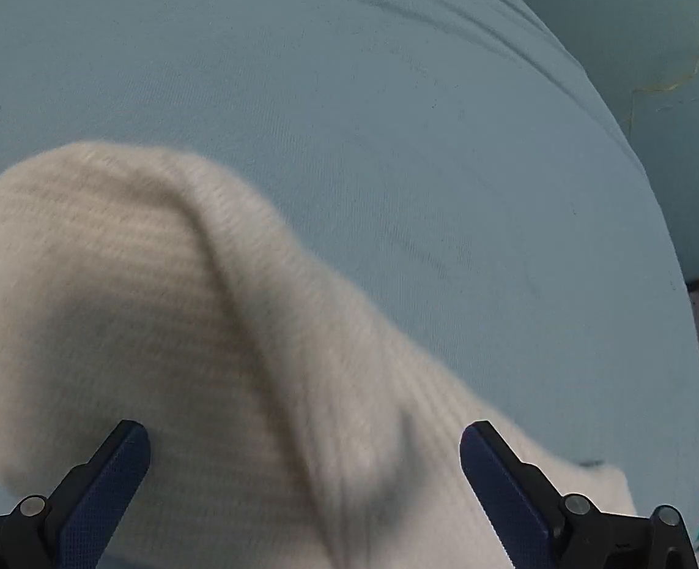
camera depth of pixel (618, 383) - 26 cm
depth to pixel (465, 514) - 14 cm
distance camera to pixel (431, 133) - 20 cm
pixel (584, 133) or pixel (241, 16) in front - pixel (241, 16)
